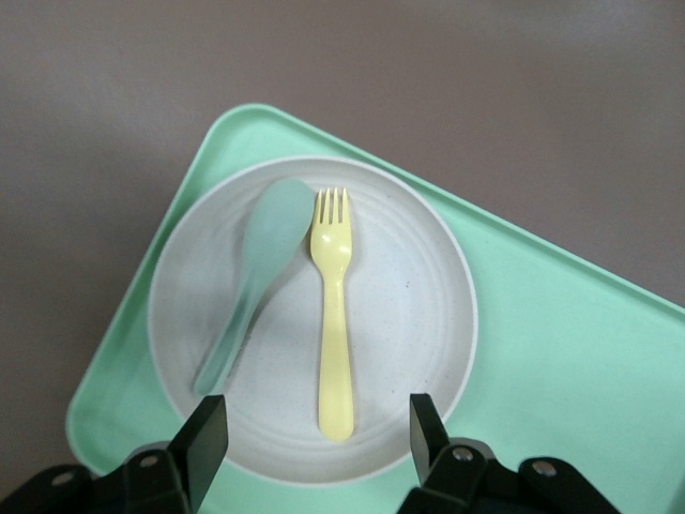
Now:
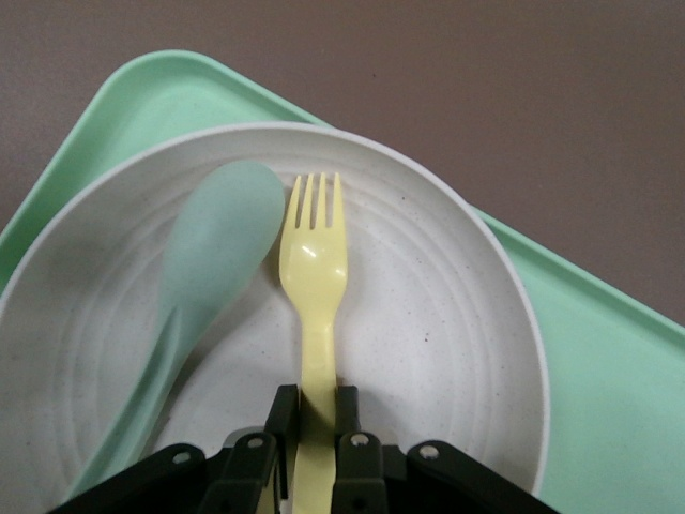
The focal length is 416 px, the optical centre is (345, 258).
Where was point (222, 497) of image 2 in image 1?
on the gripper
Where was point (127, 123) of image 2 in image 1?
[223, 151]
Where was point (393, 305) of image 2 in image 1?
[387, 264]
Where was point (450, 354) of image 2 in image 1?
[422, 296]
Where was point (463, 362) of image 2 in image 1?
[431, 300]
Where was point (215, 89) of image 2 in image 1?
[276, 126]
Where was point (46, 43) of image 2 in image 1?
[171, 99]
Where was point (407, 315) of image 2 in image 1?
[396, 271]
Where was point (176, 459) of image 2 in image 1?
on the gripper
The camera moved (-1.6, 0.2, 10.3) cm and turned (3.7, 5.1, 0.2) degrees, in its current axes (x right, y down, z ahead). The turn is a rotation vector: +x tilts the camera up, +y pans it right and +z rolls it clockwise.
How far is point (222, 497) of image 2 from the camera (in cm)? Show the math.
Match in image 1: it moves with the camera, so can't triangulate
Estimated depth: about 8.8 cm
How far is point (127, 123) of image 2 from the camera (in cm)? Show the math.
Match in image 1: (223, 151)
Lens distortion: small
Without the rotation = (223, 151) rotated by (-3.7, -5.1, -0.2) degrees = (183, 177)
Shift in x = 183 - 127 = 56 px
Pixels from centre = 183 - 345 = -162 px
Depth = (focal length * move right - pixels from centre * move ahead) / shift = (416 * (-1.6) - (-162) * 10.3) / 56 = (-665.6 - (-1668.6)) / 56 = 1003 / 56 = 17.9 cm
